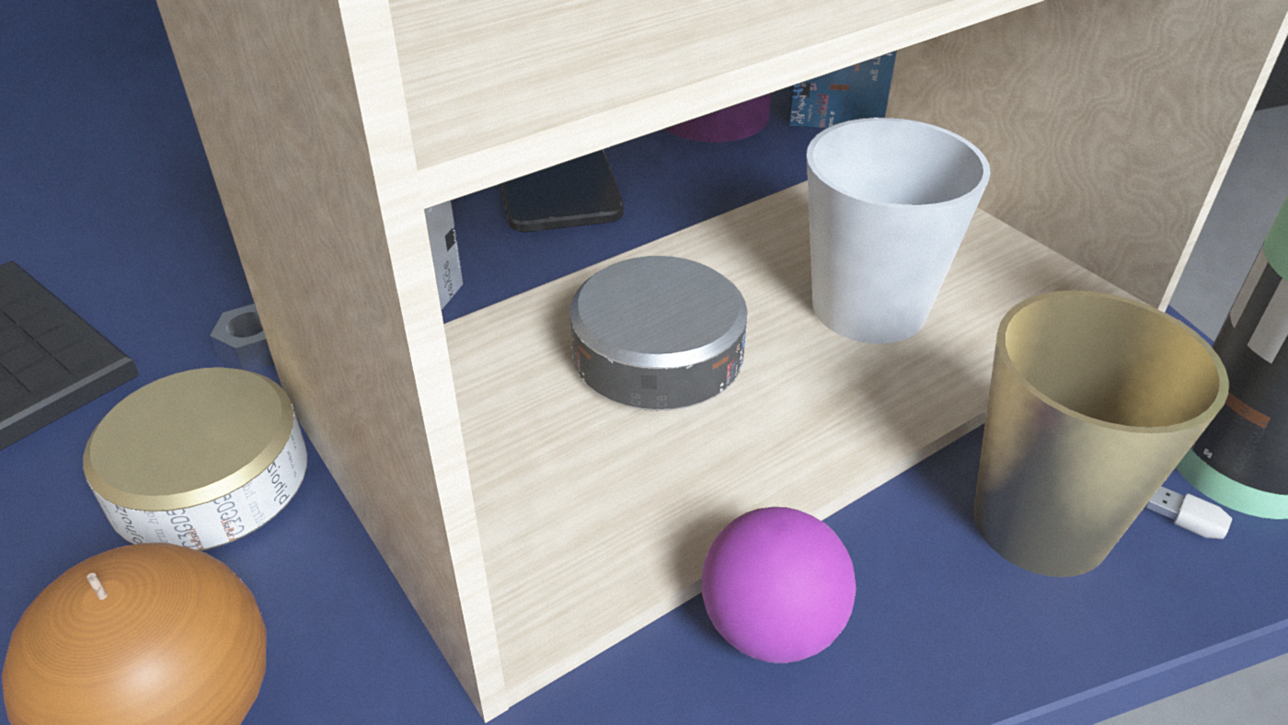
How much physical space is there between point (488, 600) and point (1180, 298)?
175.2cm

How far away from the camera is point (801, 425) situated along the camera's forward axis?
0.458 metres

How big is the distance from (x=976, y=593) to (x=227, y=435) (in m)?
0.317

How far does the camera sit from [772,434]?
453mm

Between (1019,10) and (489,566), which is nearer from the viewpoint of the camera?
(489,566)

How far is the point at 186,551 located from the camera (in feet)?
1.106

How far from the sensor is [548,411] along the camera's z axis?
18.29 inches

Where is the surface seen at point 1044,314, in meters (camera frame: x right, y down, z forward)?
(0.160, -0.019, 0.394)

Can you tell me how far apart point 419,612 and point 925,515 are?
0.216m

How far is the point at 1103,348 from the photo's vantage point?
0.401 m

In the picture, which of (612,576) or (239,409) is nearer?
(612,576)

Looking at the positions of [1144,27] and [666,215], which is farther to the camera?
[666,215]

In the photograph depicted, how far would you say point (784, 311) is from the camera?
52.2cm

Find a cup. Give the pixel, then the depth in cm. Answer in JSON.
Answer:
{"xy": [1070, 459], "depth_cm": 35.3}

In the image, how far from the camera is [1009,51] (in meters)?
0.539

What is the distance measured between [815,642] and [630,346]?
0.522 feet

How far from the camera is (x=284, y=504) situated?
42.7 centimetres

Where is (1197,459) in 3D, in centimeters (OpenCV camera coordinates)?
(24.4, 4.3, 43.7)
